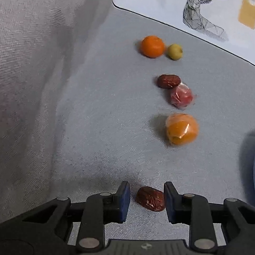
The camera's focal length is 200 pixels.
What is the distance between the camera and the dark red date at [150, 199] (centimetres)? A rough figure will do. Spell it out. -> Eighteen centimetres.
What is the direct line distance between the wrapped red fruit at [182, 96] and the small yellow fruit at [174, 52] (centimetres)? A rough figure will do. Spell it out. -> Nine centimetres.
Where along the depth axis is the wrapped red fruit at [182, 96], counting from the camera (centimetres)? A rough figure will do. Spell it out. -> Twenty-five centimetres.
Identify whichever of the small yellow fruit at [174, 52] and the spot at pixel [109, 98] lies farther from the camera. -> The small yellow fruit at [174, 52].
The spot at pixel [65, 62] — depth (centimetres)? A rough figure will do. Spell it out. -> Nineteen centimetres.
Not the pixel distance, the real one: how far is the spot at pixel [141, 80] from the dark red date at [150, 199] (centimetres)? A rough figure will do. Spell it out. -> Sixteen centimetres.
